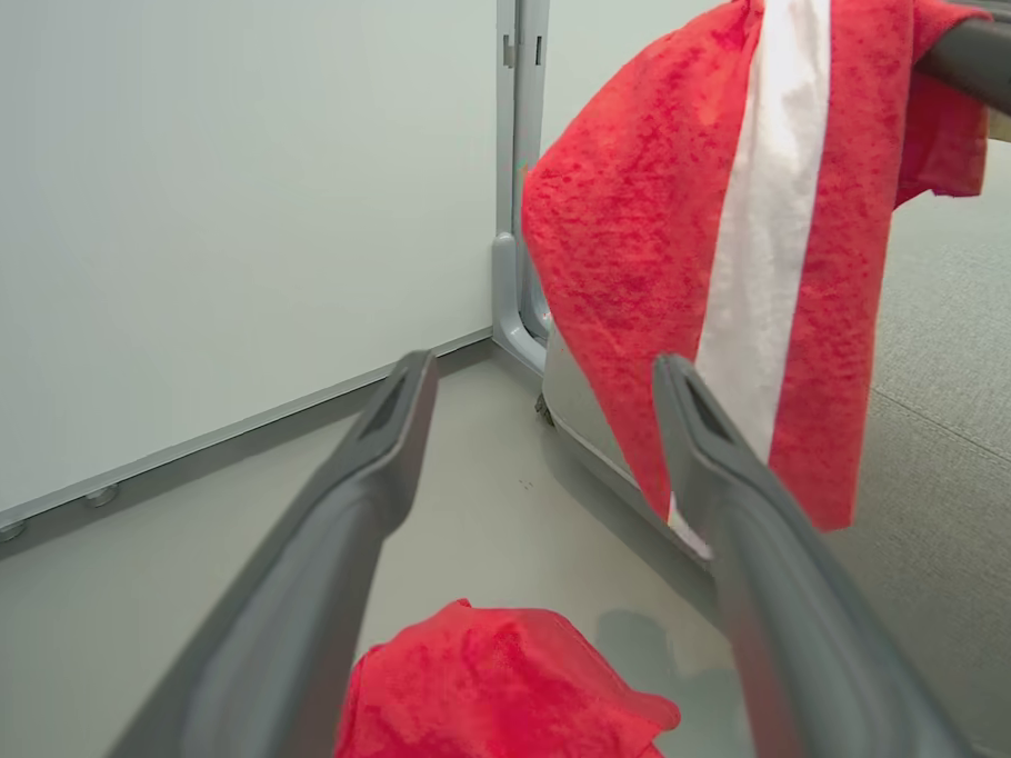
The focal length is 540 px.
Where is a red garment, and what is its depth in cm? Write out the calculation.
Pixel: (718, 187)
Opposite edges: (545, 155), (880, 286)
Span in pixels = sqrt((880 - 545)**2 + (286 - 155)**2) = 360 px
Real span ~ 14.2 cm
Distance from the camera = focal length * real span / span in pixels = 540 * 14.2 / 360 = 21.3 cm
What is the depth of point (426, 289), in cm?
82.1
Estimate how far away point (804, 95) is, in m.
0.186
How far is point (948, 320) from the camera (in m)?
0.428
